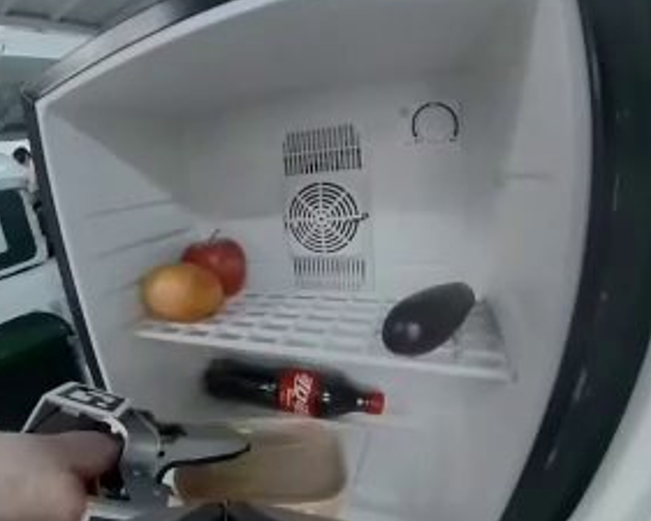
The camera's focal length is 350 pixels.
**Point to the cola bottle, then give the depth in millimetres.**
(297, 390), 412 mm

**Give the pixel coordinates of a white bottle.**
not in frame

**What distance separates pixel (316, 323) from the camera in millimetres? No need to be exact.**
about 328 mm

